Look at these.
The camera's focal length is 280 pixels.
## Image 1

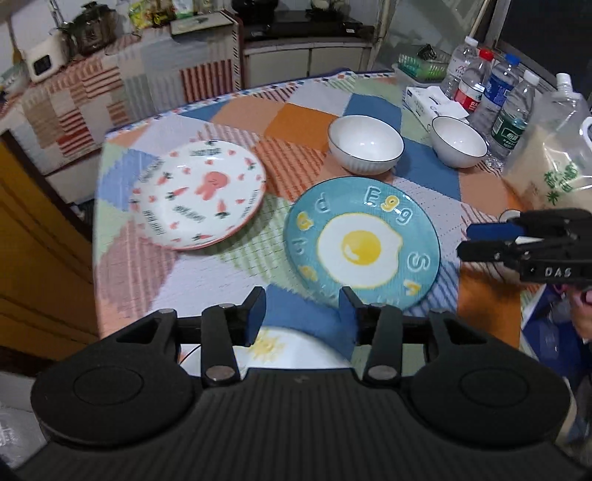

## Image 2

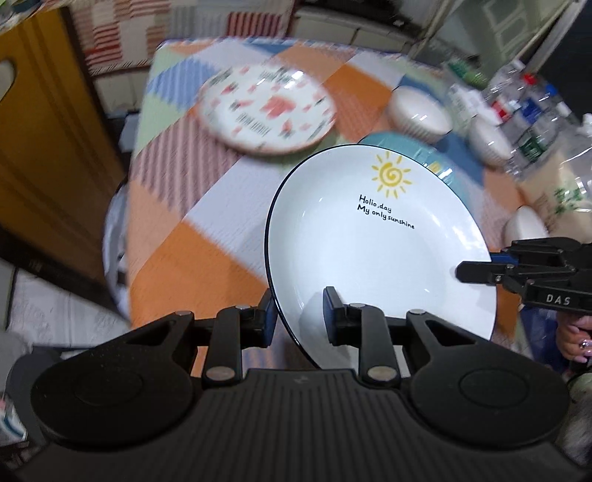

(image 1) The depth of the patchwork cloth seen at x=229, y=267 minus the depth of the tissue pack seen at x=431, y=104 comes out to -16 centimetres.
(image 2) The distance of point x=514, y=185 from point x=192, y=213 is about 65 centimetres.
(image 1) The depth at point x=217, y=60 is 105 centimetres.
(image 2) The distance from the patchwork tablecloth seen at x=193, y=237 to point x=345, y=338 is 22 centimetres.
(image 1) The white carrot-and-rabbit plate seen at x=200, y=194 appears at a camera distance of 38 centimetres.
